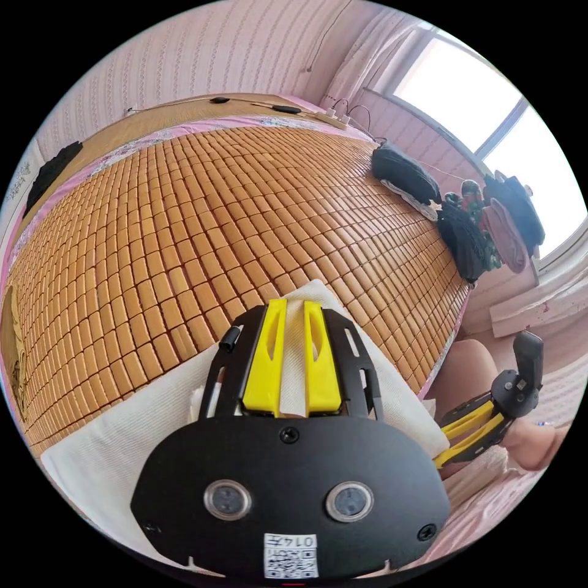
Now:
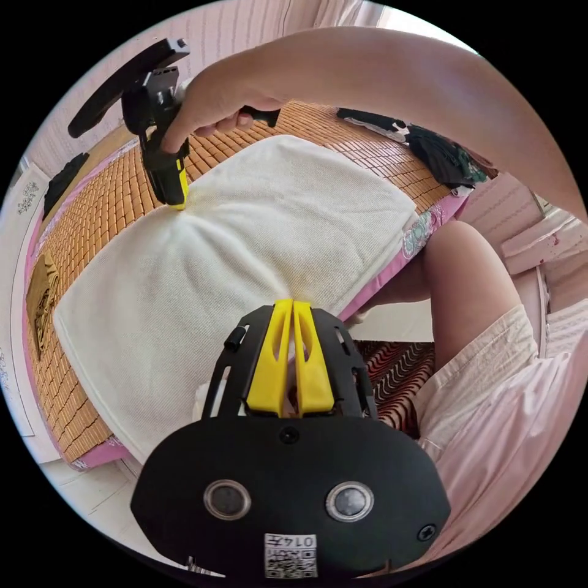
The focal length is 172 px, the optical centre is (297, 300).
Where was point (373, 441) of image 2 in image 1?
on the gripper
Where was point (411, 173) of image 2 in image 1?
[443, 272]
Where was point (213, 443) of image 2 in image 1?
on the gripper
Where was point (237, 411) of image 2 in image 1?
on the gripper
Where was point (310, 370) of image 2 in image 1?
moved
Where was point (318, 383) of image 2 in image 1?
moved
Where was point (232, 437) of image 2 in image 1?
on the gripper
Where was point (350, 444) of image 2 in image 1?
on the gripper
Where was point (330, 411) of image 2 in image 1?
on the gripper
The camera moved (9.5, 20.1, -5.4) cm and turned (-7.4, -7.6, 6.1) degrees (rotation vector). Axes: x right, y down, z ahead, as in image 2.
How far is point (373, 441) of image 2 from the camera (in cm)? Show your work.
Match in image 1: it moves with the camera, so can't triangulate
Depth: about 4.2 cm
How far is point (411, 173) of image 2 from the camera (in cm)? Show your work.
Match in image 1: (443, 272)
Lens distortion: too large to triangulate
Depth: about 34.1 cm
